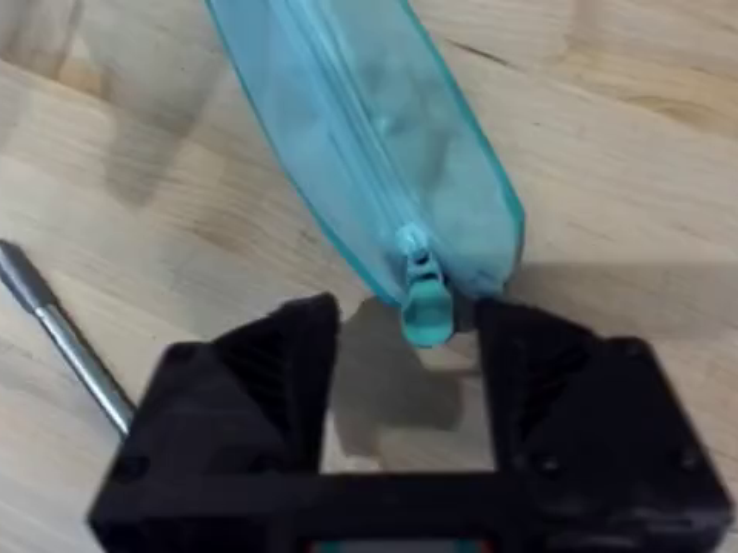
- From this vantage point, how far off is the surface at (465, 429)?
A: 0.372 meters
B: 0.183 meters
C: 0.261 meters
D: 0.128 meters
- C
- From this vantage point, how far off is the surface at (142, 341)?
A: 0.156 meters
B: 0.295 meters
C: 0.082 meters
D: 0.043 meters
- B
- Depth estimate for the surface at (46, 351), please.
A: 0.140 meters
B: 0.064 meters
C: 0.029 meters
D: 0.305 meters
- D
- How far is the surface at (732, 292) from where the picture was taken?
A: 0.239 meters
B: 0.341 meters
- A
